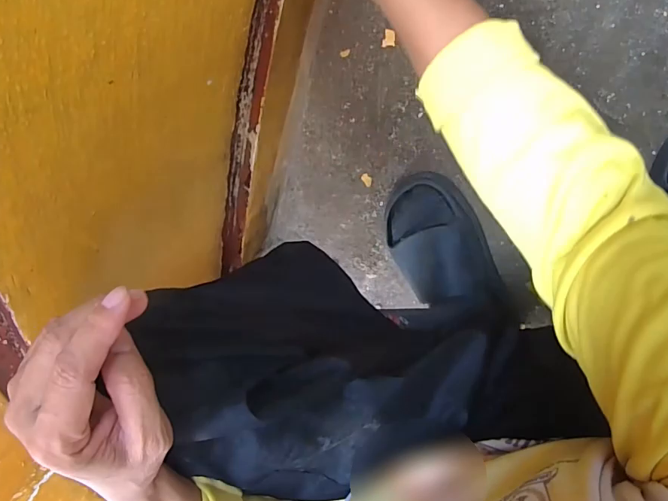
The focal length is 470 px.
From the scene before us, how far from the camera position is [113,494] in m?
0.205

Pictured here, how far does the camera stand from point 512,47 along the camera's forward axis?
24.2 centimetres

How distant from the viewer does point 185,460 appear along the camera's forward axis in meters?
0.272

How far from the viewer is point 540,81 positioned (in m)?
0.238

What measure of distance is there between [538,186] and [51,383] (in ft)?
0.880

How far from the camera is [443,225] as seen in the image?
49.2 centimetres

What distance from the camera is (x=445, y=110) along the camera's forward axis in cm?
28.0

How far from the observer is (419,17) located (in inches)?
10.59

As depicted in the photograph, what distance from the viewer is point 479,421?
1.111 feet

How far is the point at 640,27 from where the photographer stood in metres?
0.309

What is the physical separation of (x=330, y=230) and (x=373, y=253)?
2.52 inches

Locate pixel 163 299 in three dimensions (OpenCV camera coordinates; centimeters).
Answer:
(-12.5, 3.9, 32.5)

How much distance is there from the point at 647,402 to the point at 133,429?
0.224 meters

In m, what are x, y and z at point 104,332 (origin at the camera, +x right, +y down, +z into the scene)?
(-0.094, 0.037, 0.173)

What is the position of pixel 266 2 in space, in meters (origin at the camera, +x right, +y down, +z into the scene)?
(-0.063, -0.216, 0.365)

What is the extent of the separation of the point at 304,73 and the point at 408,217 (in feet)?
0.650

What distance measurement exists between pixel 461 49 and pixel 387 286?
41.3 cm
